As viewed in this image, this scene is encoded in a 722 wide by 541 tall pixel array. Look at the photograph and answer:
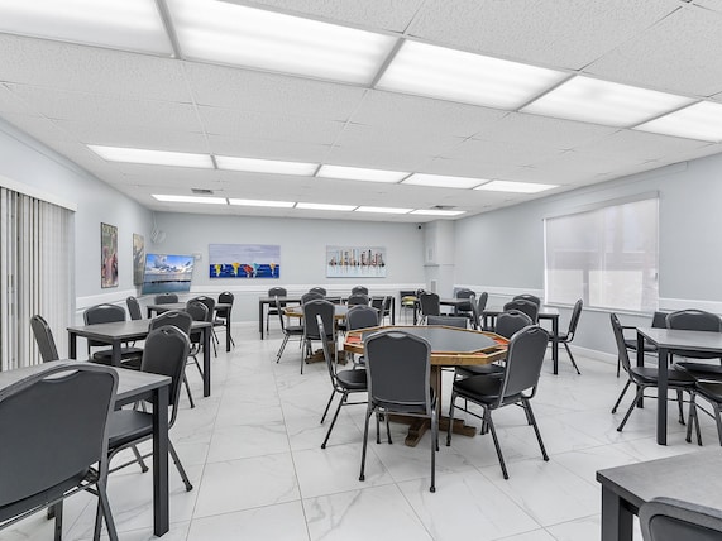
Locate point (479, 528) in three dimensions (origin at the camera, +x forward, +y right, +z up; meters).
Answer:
(1.93, 0.60, -1.32)

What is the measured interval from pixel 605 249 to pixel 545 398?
3.04m

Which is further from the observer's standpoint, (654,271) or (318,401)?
(654,271)

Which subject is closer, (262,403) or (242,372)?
(262,403)

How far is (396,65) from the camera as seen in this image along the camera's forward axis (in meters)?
2.50

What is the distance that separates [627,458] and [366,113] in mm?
3284

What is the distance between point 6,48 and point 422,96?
2.68m

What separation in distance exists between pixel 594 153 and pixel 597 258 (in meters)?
2.20

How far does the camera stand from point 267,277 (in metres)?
9.38

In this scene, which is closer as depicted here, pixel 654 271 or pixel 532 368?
pixel 532 368

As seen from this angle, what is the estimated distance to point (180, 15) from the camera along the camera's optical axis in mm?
2015

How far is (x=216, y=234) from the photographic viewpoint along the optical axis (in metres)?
9.01

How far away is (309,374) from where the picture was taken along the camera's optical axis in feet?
15.8

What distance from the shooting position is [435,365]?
259 centimetres

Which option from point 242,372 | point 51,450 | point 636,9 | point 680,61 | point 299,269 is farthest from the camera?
point 299,269

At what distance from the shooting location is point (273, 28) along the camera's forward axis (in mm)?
2128

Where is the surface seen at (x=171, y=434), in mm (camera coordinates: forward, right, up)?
(3032, -1517, -1309)

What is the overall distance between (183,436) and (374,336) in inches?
74.3

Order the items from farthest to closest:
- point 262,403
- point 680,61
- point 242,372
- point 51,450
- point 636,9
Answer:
1. point 242,372
2. point 262,403
3. point 680,61
4. point 636,9
5. point 51,450

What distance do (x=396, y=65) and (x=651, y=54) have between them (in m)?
1.58

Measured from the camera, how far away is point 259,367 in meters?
5.16

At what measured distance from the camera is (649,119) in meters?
3.36

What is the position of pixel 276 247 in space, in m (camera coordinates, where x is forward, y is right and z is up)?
(9.43, -2.11, 0.58)
